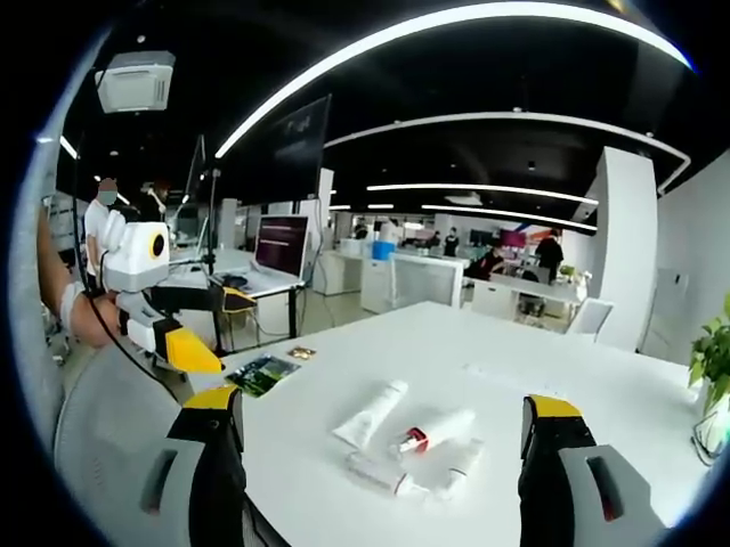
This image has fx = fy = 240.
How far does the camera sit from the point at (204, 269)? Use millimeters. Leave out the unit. 1437
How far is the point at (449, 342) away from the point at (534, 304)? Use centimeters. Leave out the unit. 362.0
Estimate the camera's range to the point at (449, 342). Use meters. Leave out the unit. 0.771
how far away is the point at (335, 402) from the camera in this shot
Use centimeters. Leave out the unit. 42.3
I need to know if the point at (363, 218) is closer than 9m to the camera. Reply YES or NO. YES
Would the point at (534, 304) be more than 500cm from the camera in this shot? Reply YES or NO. NO
